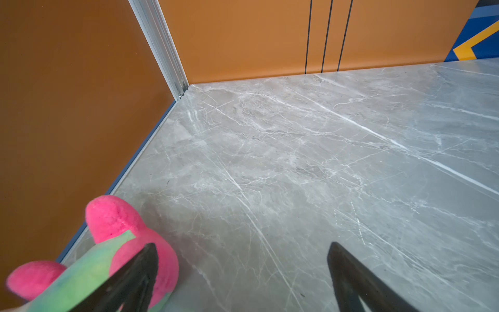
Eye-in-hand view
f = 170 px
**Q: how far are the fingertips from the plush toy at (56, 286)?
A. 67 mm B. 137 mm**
B.

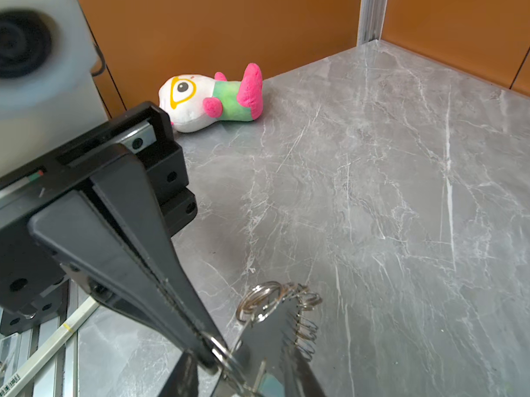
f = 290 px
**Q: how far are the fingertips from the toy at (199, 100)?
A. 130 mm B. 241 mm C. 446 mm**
C.

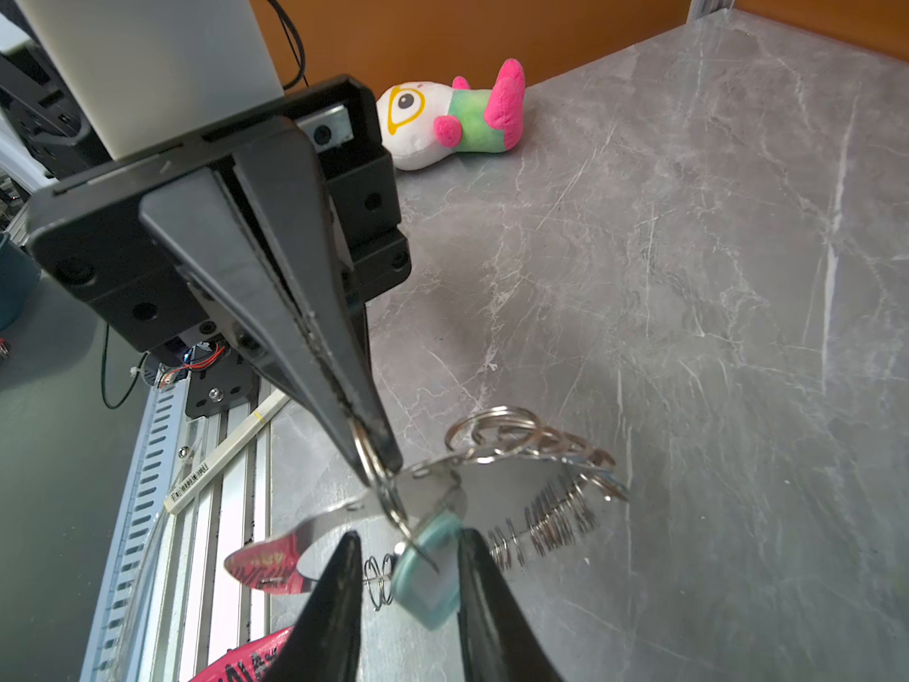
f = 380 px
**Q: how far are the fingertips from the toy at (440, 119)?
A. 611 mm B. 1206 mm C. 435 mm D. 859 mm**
C.

